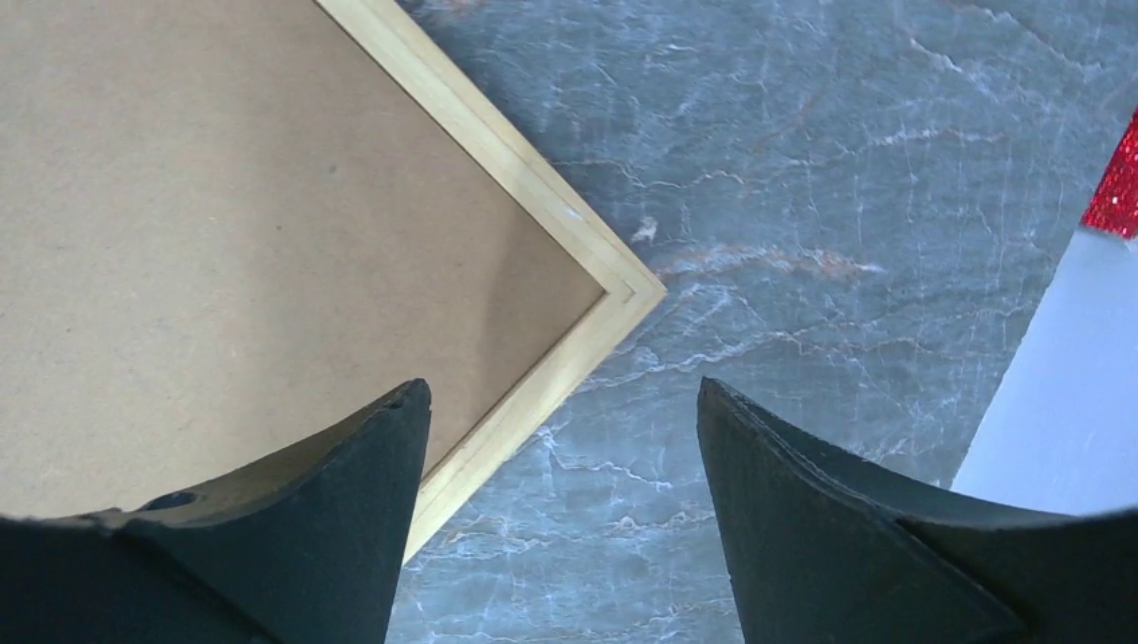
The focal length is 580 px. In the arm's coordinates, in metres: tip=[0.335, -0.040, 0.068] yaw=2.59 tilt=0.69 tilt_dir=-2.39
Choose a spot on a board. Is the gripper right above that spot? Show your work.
Board: pixel (298, 238)
Going straight down, the gripper lands at: (530, 342)
Gap right in the picture: about -0.071 m
Gap up in the picture: about 0.036 m
Picture right, in the arm's axes = (cos(yaw), sin(yaw)) = (cos(2.59), sin(2.59)) = (-0.852, 0.524)
Picture up, in the arm's axes = (-sin(yaw), cos(yaw)) = (-0.524, -0.852)
Move = gap right * picture right + gap up * picture up = -0.071 * (-0.852, 0.524) + 0.036 * (-0.524, -0.852) = (0.042, -0.068) m
Target = tip + move = (0.335, -0.040) + (0.042, -0.068) = (0.377, -0.108) m
Distance to move = sqrt(0.042^2 + (-0.068)^2) = 0.080 m
Lined up (within 0.02 m)? 0.080 >= 0.02, so no
